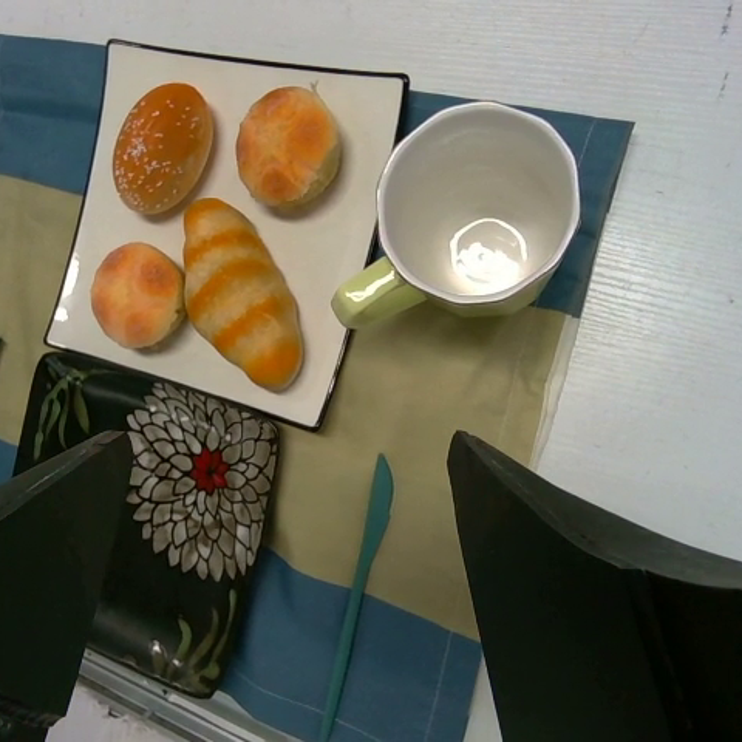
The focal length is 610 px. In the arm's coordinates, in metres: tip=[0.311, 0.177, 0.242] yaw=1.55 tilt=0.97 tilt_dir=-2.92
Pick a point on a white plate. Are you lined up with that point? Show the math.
White plate: pixel (322, 246)
Going straight down, the gripper lands at: (427, 425)
Gap right in the image ~ -0.063 m
Gap up in the image ~ 0.109 m
Image right, in the arm's axes = (cos(yaw), sin(yaw)) = (cos(1.55), sin(1.55)) = (0.021, 1.000)
Image up, in the arm's axes = (-sin(yaw), cos(yaw)) = (-1.000, 0.021)
Move = gap right * image right + gap up * image up = -0.063 * (0.021, 1.000) + 0.109 * (-1.000, 0.021) = (-0.110, -0.061) m
Goal = tip + move = (0.311, 0.177) + (-0.110, -0.061) = (0.201, 0.116) m
Length of the move = sqrt((-0.110)**2 + (-0.061)**2) = 0.126 m
Lined up (within 0.02 m)? 0.126 >= 0.02, so no
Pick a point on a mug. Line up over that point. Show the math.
Mug: pixel (476, 194)
Going straight down, the gripper lands at: (427, 425)
Gap right in the image ~ 0.031 m
Gap up in the image ~ 0.121 m
Image right, in the arm's axes = (cos(yaw), sin(yaw)) = (cos(1.55), sin(1.55)) = (0.021, 1.000)
Image up, in the arm's axes = (-sin(yaw), cos(yaw)) = (-1.000, 0.021)
Move = gap right * image right + gap up * image up = 0.031 * (0.021, 1.000) + 0.121 * (-1.000, 0.021) = (-0.120, 0.034) m
Goal = tip + move = (0.311, 0.177) + (-0.120, 0.034) = (0.191, 0.211) m
Length of the move = sqrt((-0.120)**2 + 0.034**2) = 0.125 m
Lined up before the move (within 0.02 m)? 0.125 >= 0.02, so no
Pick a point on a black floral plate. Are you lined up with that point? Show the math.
Black floral plate: pixel (175, 591)
Going straight down, the gripper lands at: (427, 425)
Gap right in the image ~ -0.169 m
Gap up in the image ~ -0.115 m
Image right, in the arm's axes = (cos(yaw), sin(yaw)) = (cos(1.55), sin(1.55)) = (0.021, 1.000)
Image up, in the arm's axes = (-sin(yaw), cos(yaw)) = (-1.000, 0.021)
Move = gap right * image right + gap up * image up = -0.169 * (0.021, 1.000) + (-0.115) * (-1.000, 0.021) = (0.111, -0.171) m
Goal = tip + move = (0.311, 0.177) + (0.111, -0.171) = (0.422, 0.006) m
Length of the move = sqrt(0.111**2 + (-0.171)**2) = 0.204 m
Lined up (within 0.02 m)? 0.204 >= 0.02, so no
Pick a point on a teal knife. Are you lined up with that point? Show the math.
Teal knife: pixel (381, 498)
Going straight down, the gripper lands at: (427, 425)
Gap right in the image ~ -0.028 m
Gap up in the image ~ -0.044 m
Image right, in the arm's axes = (cos(yaw), sin(yaw)) = (cos(1.55), sin(1.55)) = (0.021, 1.000)
Image up, in the arm's axes = (-sin(yaw), cos(yaw)) = (-1.000, 0.021)
Move = gap right * image right + gap up * image up = -0.028 * (0.021, 1.000) + (-0.044) * (-1.000, 0.021) = (0.043, -0.029) m
Goal = tip + move = (0.311, 0.177) + (0.043, -0.029) = (0.354, 0.148) m
Length of the move = sqrt(0.043**2 + (-0.029)**2) = 0.052 m
Lined up (within 0.02 m)? 0.052 >= 0.02, so no
